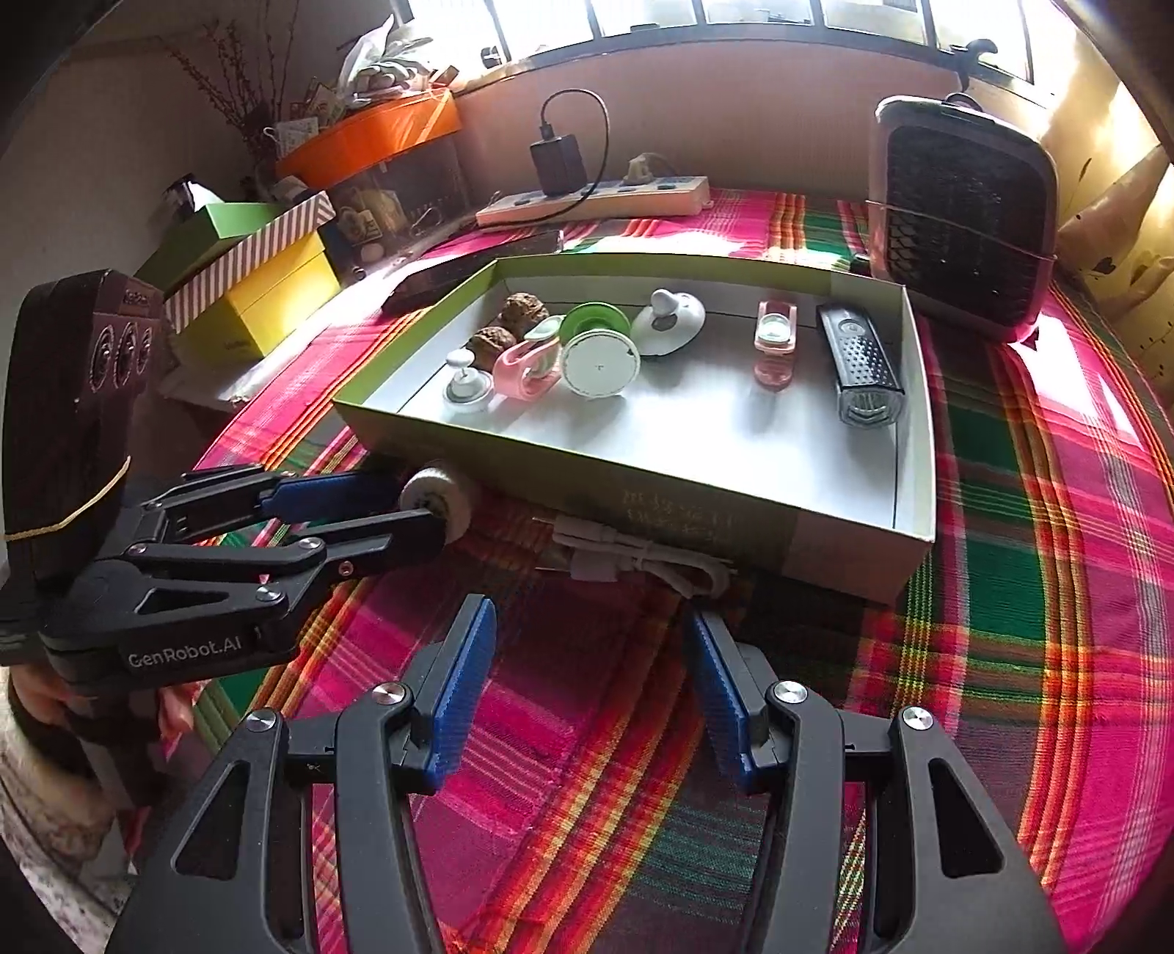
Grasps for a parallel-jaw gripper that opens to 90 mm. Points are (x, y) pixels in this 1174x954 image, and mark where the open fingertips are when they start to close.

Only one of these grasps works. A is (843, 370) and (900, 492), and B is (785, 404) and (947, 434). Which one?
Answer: B

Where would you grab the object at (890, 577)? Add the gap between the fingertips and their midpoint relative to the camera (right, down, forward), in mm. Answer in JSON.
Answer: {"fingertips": [[787, 408], [946, 440]], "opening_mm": 68, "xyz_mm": [109, -26, 146]}

